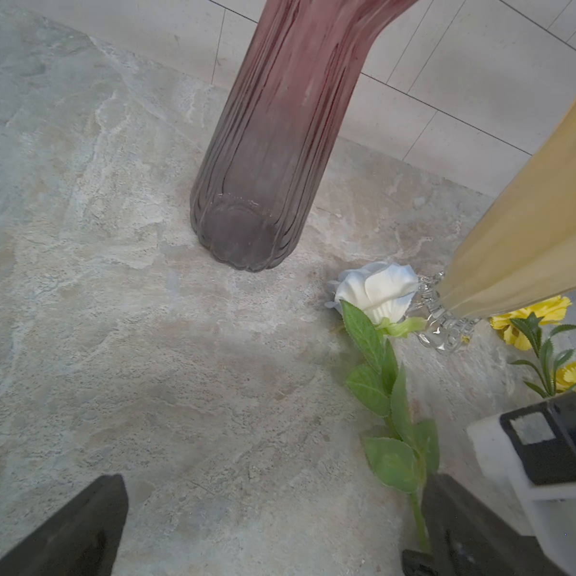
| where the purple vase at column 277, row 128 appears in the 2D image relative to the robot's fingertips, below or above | Above. |
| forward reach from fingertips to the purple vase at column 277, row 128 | 16 centimeters. |
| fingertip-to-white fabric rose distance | 22 centimeters. |
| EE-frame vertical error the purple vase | 9 centimeters up. |
